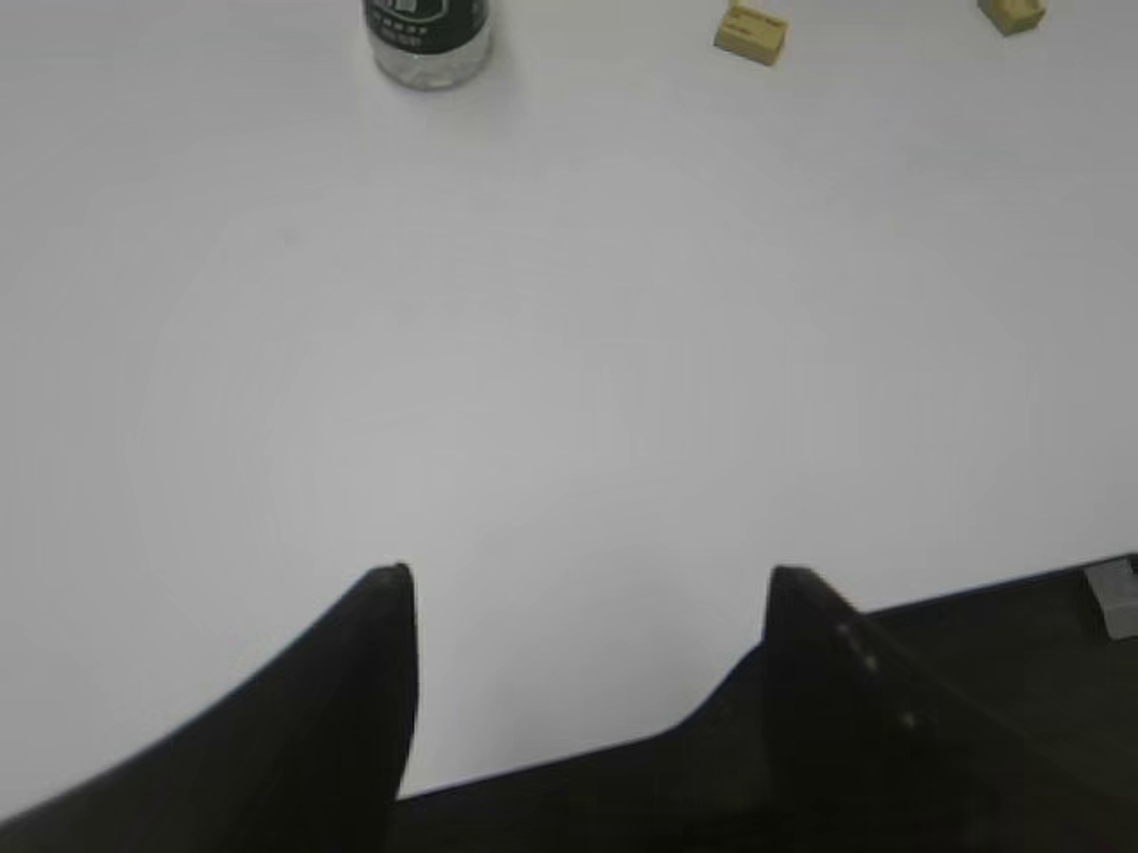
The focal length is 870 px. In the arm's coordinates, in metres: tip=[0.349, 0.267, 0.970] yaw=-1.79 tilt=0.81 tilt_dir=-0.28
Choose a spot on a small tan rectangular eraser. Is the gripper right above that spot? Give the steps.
Small tan rectangular eraser: at (753, 34)
Spot straight below the gripper: (539, 746)
Gap right in the image ≈ 0.097 m
Gap up in the image ≈ 0.332 m
Image right, in the arm's axes = (cos(yaw), sin(yaw)) = (cos(-1.79), sin(-1.79)) = (-0.217, -0.976)
Image up, in the arm's axes = (-sin(yaw), cos(yaw)) = (0.976, -0.217)
Move = gap right × image right + gap up × image up = 0.097 × (-0.217, -0.976) + 0.332 × (0.976, -0.217) = (0.303, -0.167) m
New position = tip + move = (0.349, 0.267) + (0.303, -0.167) = (0.652, 0.100) m
Length of the move = √(0.303² + (-0.167)²) = 0.346 m
Lined up (within 0.02 m)? 0.346 ≥ 0.02, so no
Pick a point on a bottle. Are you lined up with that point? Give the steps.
Bottle: at (429, 43)
Spot straight below the gripper: (539, 746)
Gap right in the image ≈ -0.059 m
Gap up in the image ≈ 0.294 m
Image right, in the arm's axes = (cos(yaw), sin(yaw)) = (cos(-1.79), sin(-1.79)) = (-0.217, -0.976)
Image up, in the arm's axes = (-sin(yaw), cos(yaw)) = (0.976, -0.217)
Move = gap right × image right + gap up × image up = -0.059 × (-0.217, -0.976) + 0.294 × (0.976, -0.217) = (0.300, -0.006) m
New position = tip + move = (0.349, 0.267) + (0.300, -0.006) = (0.649, 0.261) m
Length of the move = √(0.300² + (-0.006)²) = 0.300 m
Lined up (within 0.02 m)? 0.300 ≥ 0.02, so no
